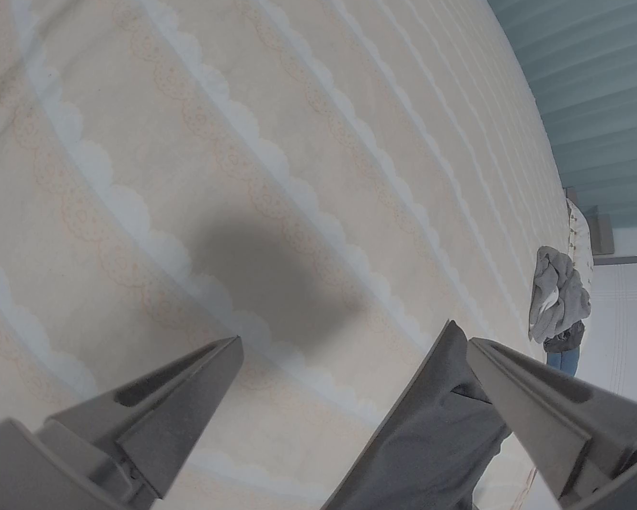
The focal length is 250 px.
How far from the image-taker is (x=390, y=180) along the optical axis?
0.190m

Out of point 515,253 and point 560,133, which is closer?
point 515,253

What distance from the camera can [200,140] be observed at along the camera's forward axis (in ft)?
0.390

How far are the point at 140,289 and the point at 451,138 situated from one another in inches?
12.29

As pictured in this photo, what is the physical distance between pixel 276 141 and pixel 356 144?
0.064m

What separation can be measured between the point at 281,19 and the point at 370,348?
253 mm

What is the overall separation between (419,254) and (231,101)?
185mm

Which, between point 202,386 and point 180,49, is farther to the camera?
point 180,49

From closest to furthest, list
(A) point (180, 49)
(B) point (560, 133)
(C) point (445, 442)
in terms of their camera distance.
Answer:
1. (A) point (180, 49)
2. (C) point (445, 442)
3. (B) point (560, 133)

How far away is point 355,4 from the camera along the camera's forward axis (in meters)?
0.170

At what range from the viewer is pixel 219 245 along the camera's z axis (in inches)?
4.99

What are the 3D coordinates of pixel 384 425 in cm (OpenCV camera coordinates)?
(5.1, 14.5, 18.5)

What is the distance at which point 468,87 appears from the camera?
0.282m

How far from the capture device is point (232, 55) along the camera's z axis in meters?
0.122

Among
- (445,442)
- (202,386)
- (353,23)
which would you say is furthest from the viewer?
(445,442)

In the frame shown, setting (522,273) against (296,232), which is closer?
(296,232)

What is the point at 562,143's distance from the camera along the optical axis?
2.864ft

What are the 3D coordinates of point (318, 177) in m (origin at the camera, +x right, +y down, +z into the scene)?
(-0.001, -0.050, 0.157)

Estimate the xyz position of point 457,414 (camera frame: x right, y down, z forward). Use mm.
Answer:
(141, 176, 221)

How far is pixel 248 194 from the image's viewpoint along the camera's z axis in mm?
134

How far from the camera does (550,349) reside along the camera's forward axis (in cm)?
50.2

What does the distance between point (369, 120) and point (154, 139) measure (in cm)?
15.2

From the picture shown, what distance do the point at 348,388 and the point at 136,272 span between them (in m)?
0.150
